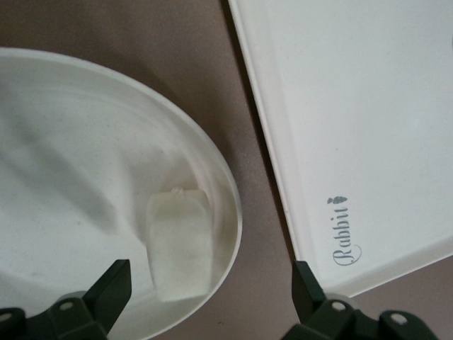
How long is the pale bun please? 6.9 centimetres
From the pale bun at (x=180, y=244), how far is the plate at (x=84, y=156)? 7.4 centimetres
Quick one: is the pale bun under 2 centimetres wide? no
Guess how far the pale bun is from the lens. 15.6 centimetres
